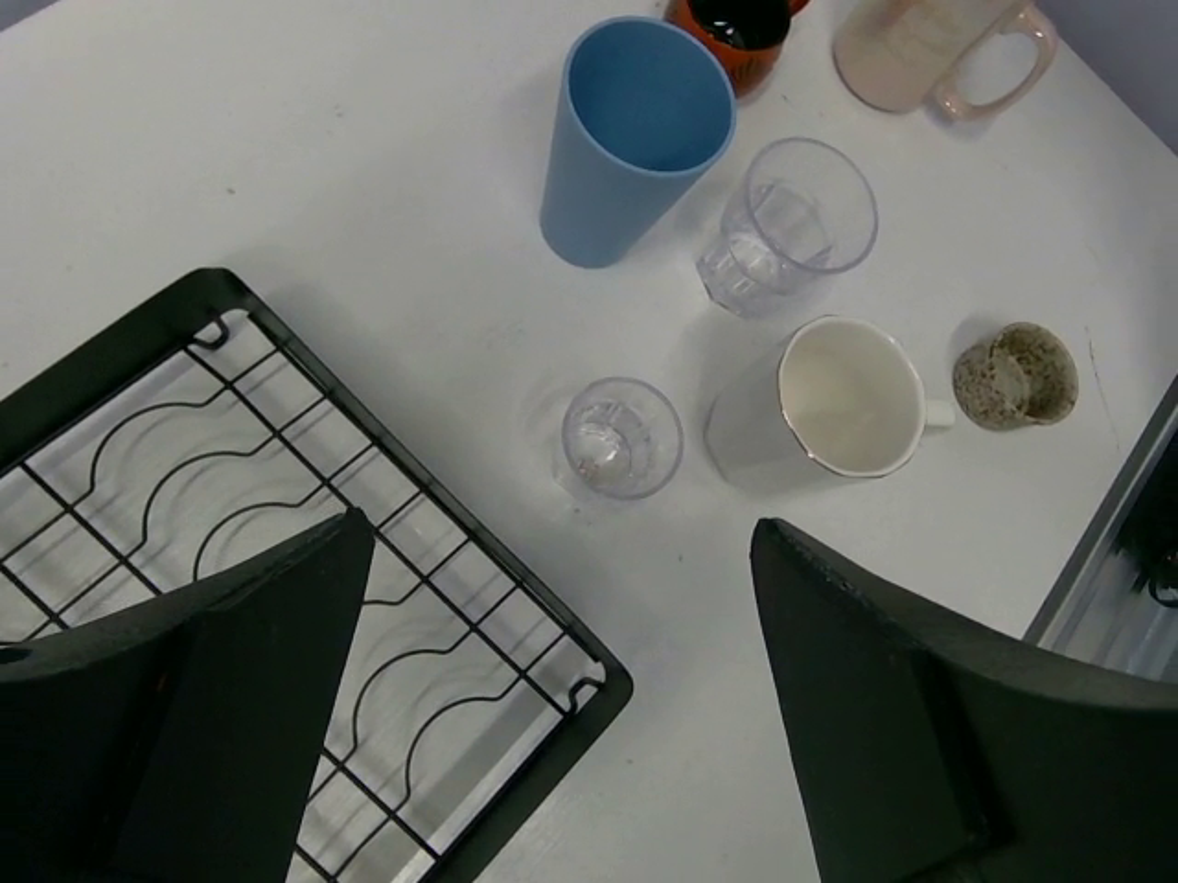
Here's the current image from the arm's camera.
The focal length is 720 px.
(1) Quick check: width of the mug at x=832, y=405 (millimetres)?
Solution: 76
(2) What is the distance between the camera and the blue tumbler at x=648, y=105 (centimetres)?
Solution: 39.0
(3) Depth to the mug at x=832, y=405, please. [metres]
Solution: 0.397
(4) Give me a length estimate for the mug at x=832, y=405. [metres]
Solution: 0.115
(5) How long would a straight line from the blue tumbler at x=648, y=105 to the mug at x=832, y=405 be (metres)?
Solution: 0.192
